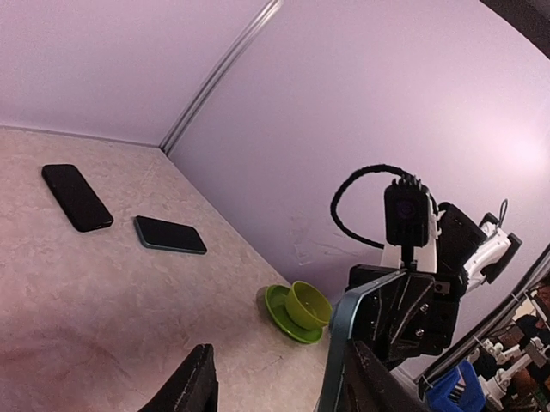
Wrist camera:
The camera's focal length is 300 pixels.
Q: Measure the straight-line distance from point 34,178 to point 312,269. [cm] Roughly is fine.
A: about 66 cm
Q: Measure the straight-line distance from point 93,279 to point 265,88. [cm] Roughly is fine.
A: about 66 cm
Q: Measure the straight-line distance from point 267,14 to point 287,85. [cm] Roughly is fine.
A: about 25 cm
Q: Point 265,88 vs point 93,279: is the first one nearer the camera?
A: no
